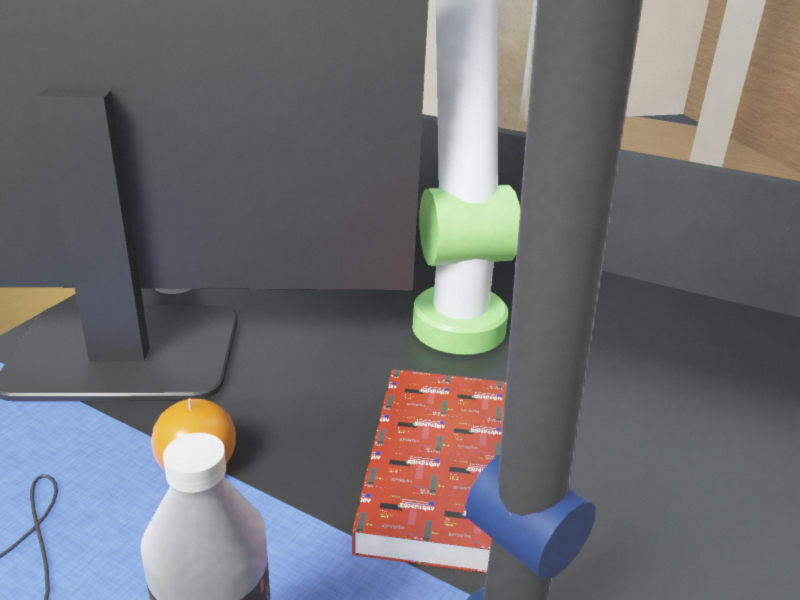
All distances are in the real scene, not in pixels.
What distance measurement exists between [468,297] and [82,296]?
1.273 feet

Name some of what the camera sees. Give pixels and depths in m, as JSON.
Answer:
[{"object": "book", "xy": [429, 471], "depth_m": 0.633}, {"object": "monitor", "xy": [197, 174], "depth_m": 0.711}]

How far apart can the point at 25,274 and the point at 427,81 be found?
3.652 metres

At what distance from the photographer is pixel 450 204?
30.22 inches

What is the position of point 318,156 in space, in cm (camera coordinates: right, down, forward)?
(-7.6, -13.3, 70.9)

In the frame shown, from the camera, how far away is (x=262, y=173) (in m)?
0.714

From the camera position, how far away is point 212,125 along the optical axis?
2.259ft

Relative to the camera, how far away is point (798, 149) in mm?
3844

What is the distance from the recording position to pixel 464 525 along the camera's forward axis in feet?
1.914

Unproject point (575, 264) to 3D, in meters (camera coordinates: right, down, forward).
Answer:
(0.077, -0.016, 0.337)

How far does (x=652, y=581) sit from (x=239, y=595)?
33.0 cm

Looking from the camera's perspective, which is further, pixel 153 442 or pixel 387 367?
pixel 387 367

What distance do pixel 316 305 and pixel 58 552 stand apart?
0.412 meters

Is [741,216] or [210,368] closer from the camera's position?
[210,368]

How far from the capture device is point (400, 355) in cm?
82.6

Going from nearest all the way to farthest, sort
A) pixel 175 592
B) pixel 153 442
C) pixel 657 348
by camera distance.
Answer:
pixel 175 592, pixel 153 442, pixel 657 348

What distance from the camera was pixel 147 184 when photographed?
71.3cm

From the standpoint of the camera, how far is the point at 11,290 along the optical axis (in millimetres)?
1874
